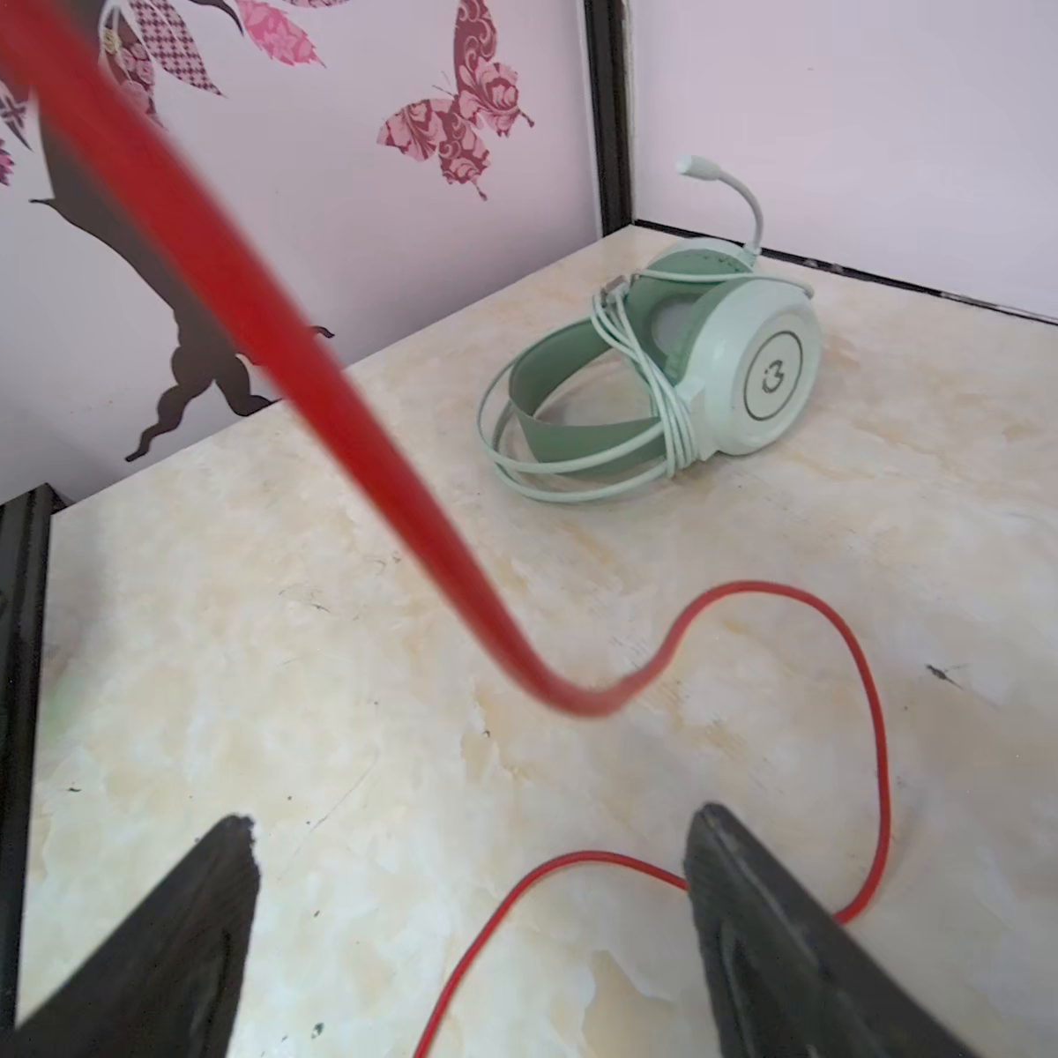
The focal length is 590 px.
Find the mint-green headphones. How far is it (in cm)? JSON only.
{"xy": [714, 328], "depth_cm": 34.4}
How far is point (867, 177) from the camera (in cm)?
51.7
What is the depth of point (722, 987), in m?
0.084
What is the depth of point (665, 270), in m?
0.407
